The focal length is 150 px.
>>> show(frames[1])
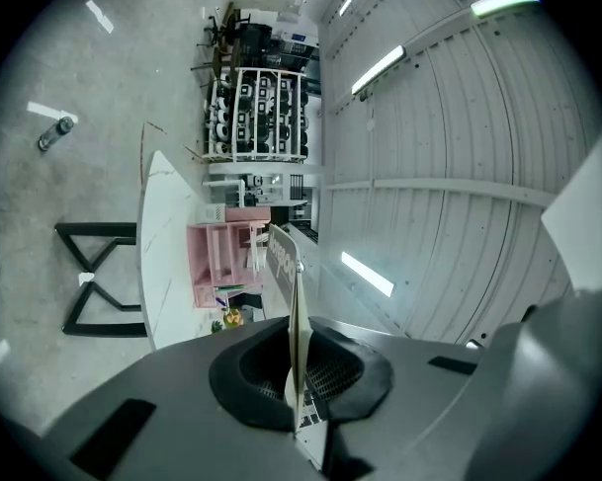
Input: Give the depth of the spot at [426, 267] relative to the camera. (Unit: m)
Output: Its depth is about 1.51 metres.
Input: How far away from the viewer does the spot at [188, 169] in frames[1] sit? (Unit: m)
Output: The spot at [188, 169] in frames[1] sits about 1.77 metres away.
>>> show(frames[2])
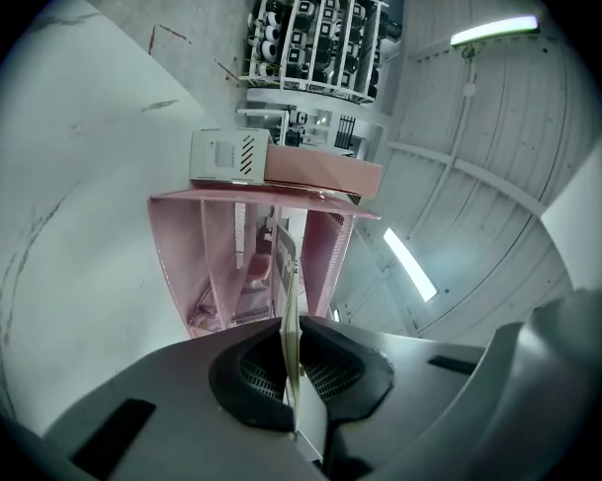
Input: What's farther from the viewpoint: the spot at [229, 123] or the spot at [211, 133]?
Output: The spot at [229, 123] is further.
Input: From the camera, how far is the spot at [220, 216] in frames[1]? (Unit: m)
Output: It's roughly 0.58 metres from the lens.
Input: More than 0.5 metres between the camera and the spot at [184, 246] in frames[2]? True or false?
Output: False
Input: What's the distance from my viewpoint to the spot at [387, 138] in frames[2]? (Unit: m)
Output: Close to 2.36 metres.
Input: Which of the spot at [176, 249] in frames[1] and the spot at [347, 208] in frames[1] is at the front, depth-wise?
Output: I'd say the spot at [176, 249] in frames[1].
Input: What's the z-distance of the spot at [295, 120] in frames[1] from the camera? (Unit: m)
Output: Maybe 2.67 metres.
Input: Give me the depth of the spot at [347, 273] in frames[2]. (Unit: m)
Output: The depth is 3.97 metres.
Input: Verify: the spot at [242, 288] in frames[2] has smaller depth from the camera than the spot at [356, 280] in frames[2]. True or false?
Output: True
